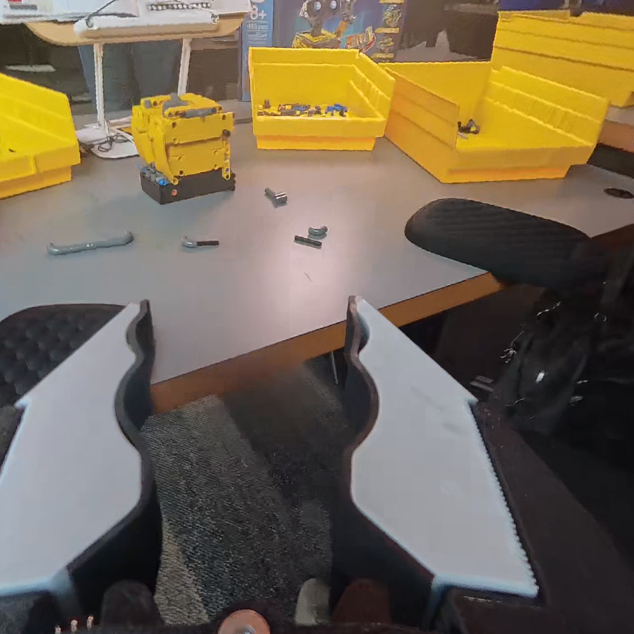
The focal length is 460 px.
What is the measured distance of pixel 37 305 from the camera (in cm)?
34.2

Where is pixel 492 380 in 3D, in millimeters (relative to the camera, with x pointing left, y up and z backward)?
(-493, -195, -1404)

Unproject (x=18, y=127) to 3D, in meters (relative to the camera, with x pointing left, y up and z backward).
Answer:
(0.434, 0.272, -0.624)

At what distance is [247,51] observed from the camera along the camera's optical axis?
0.939 meters

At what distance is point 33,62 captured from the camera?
2.254 meters

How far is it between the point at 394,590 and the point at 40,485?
0.058 meters

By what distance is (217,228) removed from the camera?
514mm

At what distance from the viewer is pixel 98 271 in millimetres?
420

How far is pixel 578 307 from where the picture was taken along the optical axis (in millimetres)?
888

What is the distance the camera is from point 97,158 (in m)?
0.663

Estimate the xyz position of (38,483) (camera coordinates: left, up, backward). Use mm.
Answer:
(46, -28, -68)

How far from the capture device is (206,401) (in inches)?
47.27

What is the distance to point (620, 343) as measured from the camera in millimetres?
1172
